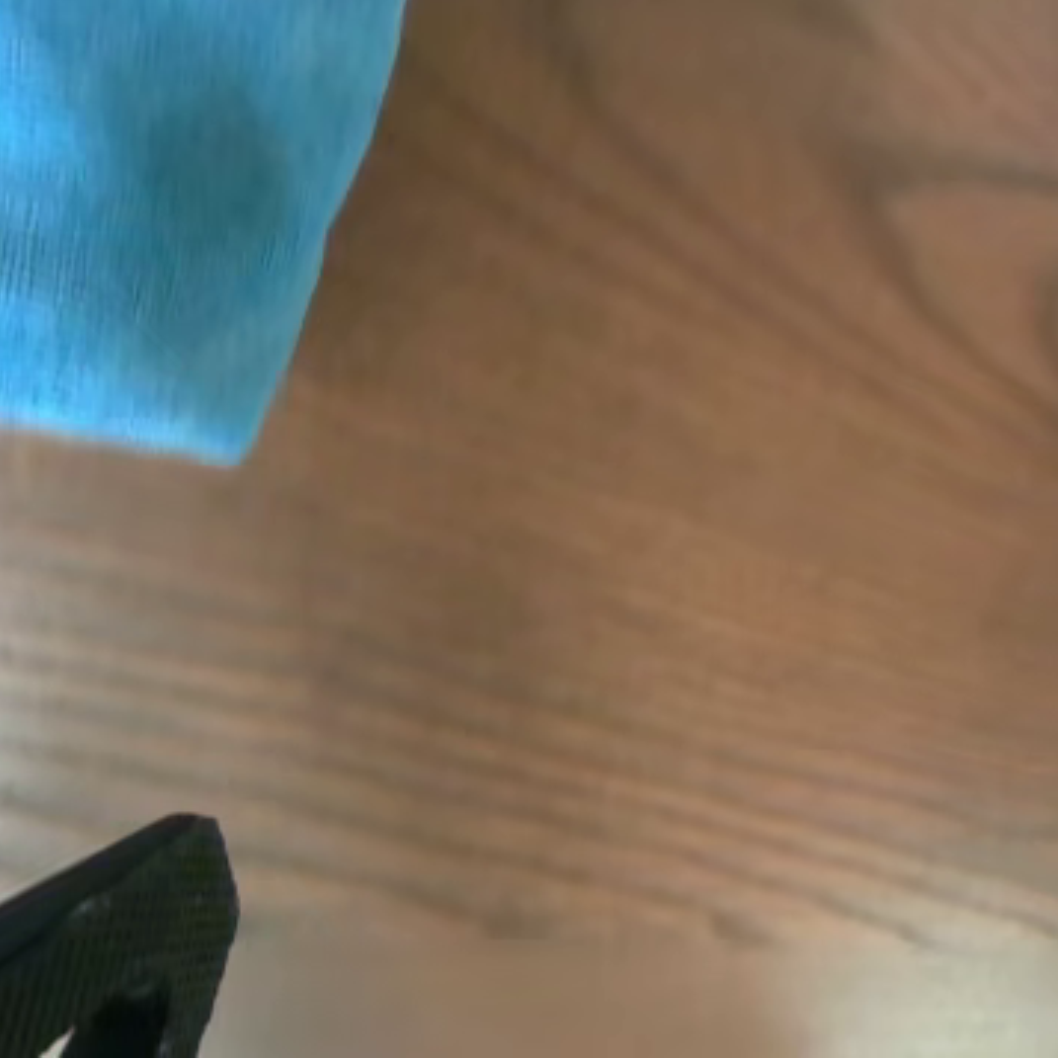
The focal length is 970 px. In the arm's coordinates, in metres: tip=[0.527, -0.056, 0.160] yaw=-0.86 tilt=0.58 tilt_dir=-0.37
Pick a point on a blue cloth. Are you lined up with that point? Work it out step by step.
Blue cloth: pixel (34, 170)
Spot straight below the gripper: (320, 547)
Error right in the picture ≈ -0.050 m
Error up in the picture ≈ 0.074 m
Picture right, in the arm's axes = (cos(yaw), sin(yaw)) = (cos(-0.86), sin(-0.86)) = (0.652, -0.758)
Picture up, in the arm's axes = (-sin(yaw), cos(yaw)) = (0.758, 0.652)
Move = error right × picture right + error up × picture up = -0.050 × (0.652, -0.758) + 0.074 × (0.758, 0.652) = (0.023, 0.086) m
Target = tip + move = (0.527, -0.056) + (0.023, 0.086) = (0.550, 0.030) m
Length of the move = √(0.023² + 0.086²) = 0.089 m
Lined up (within 0.02 m)? 0.089 ≥ 0.02, so no
